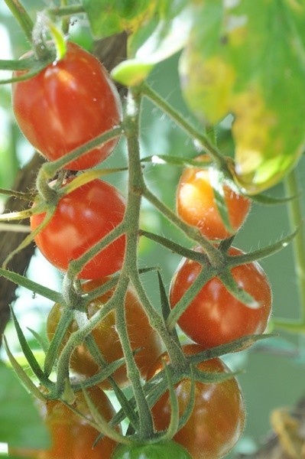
**What's the range from the camera to the orange ripening tomato at 67,106?
1) 28.3 centimetres
2) 42.5 centimetres
3) 95.8 centimetres
4) 63.8 centimetres**
1)

**Please tell me the depth of the green stem at 134,258 as seen from the camera.
1) 42.6 centimetres
2) 28.6 centimetres
3) 63.6 centimetres**
2)

**how far away is pixel 242,5 from the camera in this shot
1) 55.6 centimetres
2) 36.3 centimetres
3) 23.7 centimetres**
3)

**Depth reading at pixel 111,200?
1) 31.6 centimetres
2) 115.2 centimetres
3) 60.4 centimetres**
1)

